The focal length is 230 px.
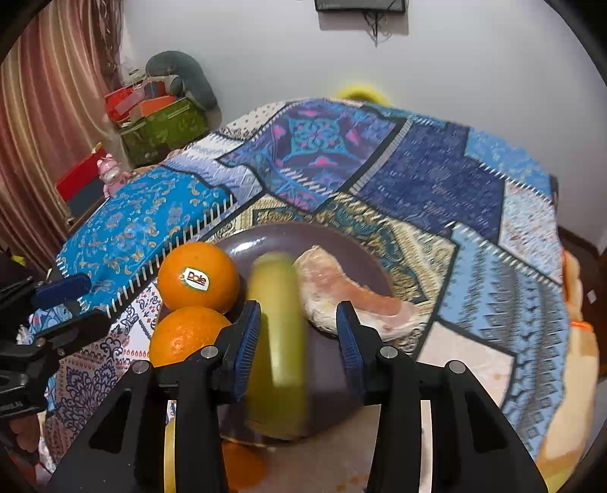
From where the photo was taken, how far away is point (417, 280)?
198 millimetres

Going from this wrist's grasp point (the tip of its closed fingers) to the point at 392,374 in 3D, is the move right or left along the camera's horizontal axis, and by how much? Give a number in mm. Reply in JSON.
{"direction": "right", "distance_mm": 31}

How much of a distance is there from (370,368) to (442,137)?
42.1 cm

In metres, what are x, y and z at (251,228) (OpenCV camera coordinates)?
(-0.045, -0.023, 0.234)

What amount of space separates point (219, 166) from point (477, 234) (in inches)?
14.20

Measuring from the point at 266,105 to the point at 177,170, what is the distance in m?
0.229

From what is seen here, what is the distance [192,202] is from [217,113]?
53.93 inches

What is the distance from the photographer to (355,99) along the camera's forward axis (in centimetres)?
95.6

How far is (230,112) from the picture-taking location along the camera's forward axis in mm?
1257

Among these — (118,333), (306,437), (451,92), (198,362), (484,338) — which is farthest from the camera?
(451,92)

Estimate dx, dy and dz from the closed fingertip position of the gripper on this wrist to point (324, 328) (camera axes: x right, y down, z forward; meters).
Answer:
(0.018, 0.015, 0.020)

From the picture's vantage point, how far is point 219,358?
0.074m

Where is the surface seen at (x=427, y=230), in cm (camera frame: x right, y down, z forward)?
(14.8, -2.4, 23.6)

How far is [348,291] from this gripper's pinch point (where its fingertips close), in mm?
49

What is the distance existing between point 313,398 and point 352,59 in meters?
1.237

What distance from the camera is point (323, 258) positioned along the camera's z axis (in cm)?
19.0

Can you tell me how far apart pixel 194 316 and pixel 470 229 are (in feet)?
0.960

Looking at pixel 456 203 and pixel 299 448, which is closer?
pixel 299 448

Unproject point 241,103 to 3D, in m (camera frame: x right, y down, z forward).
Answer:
(-0.335, -0.894, 1.190)

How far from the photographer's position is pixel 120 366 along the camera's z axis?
15.3 centimetres

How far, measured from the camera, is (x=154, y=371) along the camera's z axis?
66mm

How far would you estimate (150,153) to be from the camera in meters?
1.124

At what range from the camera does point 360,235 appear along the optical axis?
0.246 m

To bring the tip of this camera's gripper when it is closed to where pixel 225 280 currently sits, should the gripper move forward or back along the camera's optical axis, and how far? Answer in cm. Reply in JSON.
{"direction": "forward", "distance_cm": 3.4}

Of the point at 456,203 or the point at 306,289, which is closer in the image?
the point at 306,289

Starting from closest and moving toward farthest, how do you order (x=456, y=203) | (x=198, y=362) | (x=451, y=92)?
(x=198, y=362)
(x=456, y=203)
(x=451, y=92)

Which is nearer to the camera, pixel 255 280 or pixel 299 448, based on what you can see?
pixel 299 448
